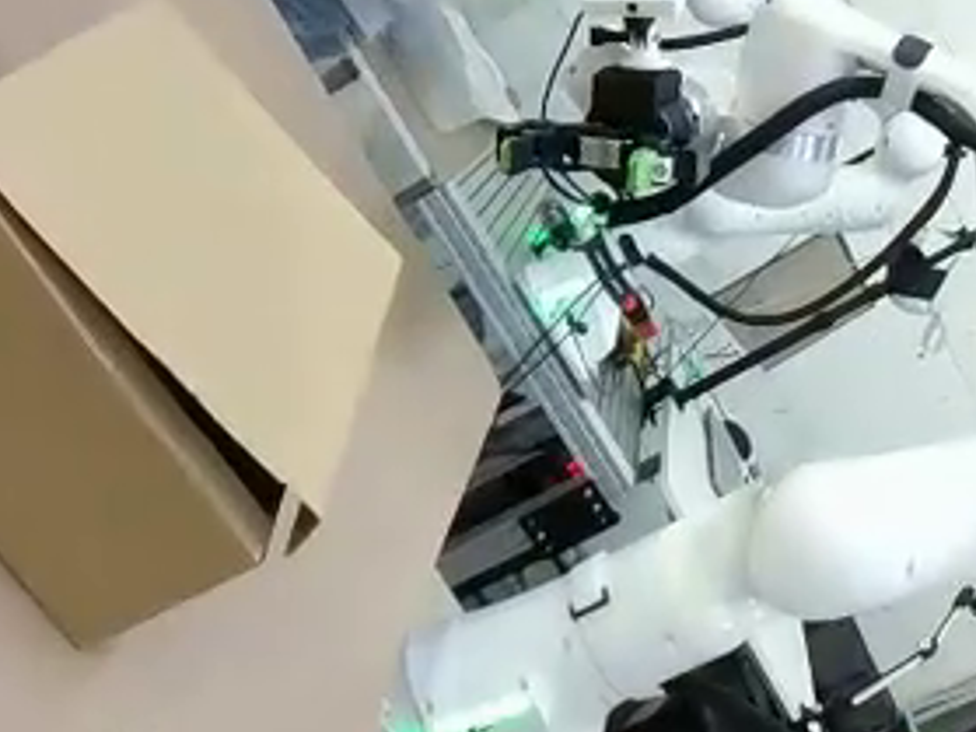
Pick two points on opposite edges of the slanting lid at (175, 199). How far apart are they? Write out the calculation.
True size ≈ 18.1 cm
Opposite edges: (42, 56), (358, 394)
Size in the image = √((358 - 42)² + (394 - 56)²) = 463 px
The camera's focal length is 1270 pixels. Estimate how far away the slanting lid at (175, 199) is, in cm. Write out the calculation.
Depth = focal length × true size / size in the image = 1270 × 18.1 / 463 = 49.6 cm
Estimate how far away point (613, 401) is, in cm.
221.0
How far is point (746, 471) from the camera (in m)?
2.702
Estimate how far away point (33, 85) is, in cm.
42.7
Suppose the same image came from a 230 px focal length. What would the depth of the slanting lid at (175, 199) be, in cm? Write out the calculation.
Depth = focal length × true size / size in the image = 230 × 18.1 / 463 = 9.0 cm
